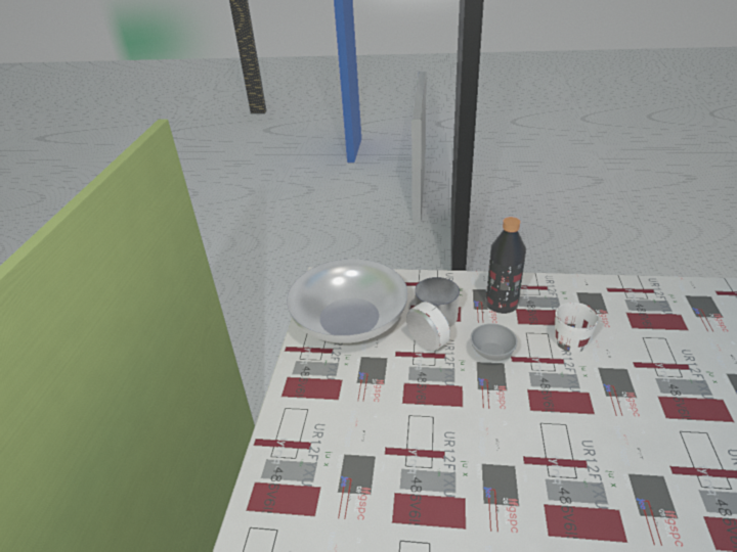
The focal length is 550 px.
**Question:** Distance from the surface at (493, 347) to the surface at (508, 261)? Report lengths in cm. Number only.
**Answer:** 15.8

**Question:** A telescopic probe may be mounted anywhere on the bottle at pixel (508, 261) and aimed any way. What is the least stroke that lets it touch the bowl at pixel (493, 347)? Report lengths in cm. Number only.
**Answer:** 7.0

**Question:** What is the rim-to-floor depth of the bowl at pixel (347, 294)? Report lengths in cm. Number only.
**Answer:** 5.8

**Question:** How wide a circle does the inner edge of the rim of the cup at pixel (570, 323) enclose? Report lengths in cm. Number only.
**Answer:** 6.8

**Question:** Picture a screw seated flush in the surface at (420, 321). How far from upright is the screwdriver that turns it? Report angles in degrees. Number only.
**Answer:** 89

